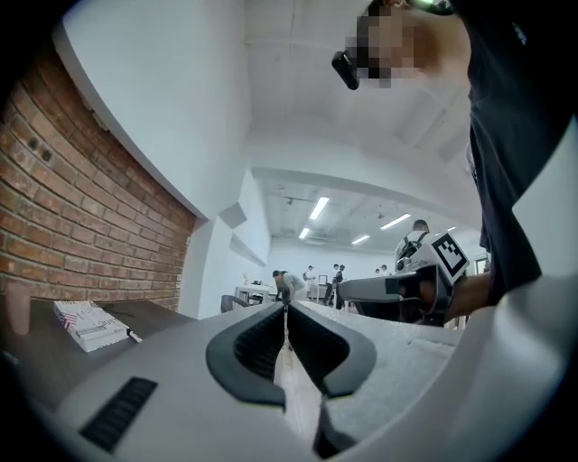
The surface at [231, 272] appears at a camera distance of 214 centimeters.
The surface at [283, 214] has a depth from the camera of 434 centimeters.
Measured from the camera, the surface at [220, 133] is 98 centimeters away.
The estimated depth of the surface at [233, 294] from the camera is 222 centimeters.
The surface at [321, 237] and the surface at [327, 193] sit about 204 centimeters from each other.
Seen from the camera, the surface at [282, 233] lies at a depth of 509 centimeters.
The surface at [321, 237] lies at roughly 488 centimeters from the camera.
